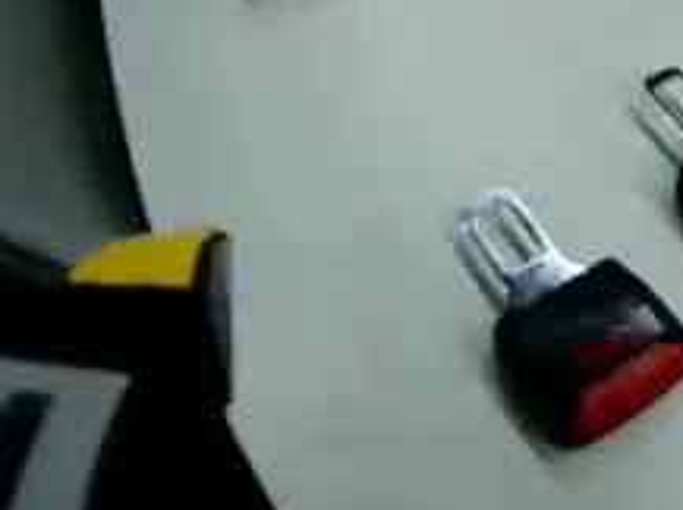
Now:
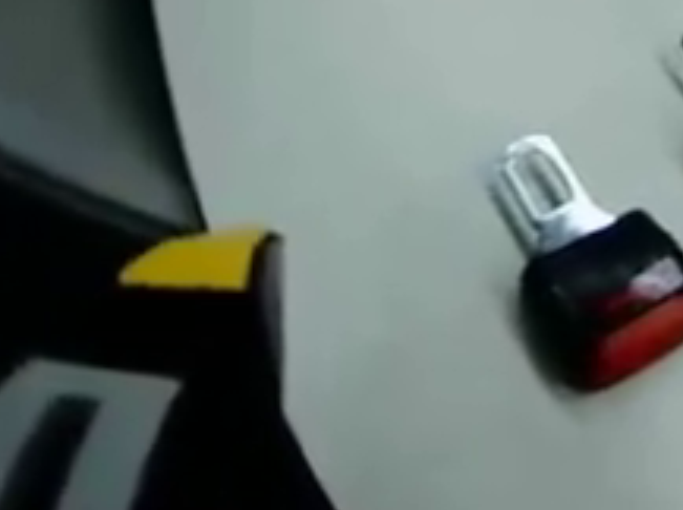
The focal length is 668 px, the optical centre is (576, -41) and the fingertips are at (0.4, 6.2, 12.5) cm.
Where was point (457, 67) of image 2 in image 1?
[418, 122]
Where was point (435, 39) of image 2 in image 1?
[394, 95]
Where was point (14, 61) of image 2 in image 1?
out of view
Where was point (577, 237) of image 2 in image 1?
[549, 290]
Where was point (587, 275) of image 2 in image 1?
[561, 327]
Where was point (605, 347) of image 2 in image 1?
[585, 401]
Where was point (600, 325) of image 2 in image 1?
[578, 378]
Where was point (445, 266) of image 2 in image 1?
[417, 321]
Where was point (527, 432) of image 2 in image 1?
[509, 493]
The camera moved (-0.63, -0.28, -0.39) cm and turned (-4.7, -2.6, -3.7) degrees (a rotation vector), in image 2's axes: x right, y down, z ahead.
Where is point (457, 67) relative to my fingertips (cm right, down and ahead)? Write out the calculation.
In image 1: (418, 122)
Lens distortion: too large to triangulate
Depth ≈ 26.0 cm
Right of the camera = (x − centre x) × depth ÷ focal length = (457 − 576) × 26.0 ÷ 668 = -4.6 cm
Down from the camera = (y − centre y) × depth ÷ focal length = (67 − (-41)) × 26.0 ÷ 668 = 4.2 cm
Offset = (right, down, depth) − fingertips = (-4.6, 4.2, 26.0) − (0.4, 6.2, 12.5) = (-5.0, -2.0, 13.5) cm
If I closed now, would that point be between the fingertips? no
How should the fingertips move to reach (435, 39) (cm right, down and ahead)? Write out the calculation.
In image 1: (394, 95)
Lens distortion: too large to triangulate
Depth ≈ 26.7 cm
Right of the camera = (x − centre x) × depth ÷ focal length = (435 − 576) × 26.7 ÷ 668 = -5.6 cm
Down from the camera = (y − centre y) × depth ÷ focal length = (39 − (-41)) × 26.7 ÷ 668 = 3.2 cm
Offset = (right, down, depth) − fingertips = (-5.6, 3.2, 26.7) − (0.4, 6.2, 12.5) = (-6.0, -3.0, 14.2) cm
If I closed now, would that point be between the fingertips? no
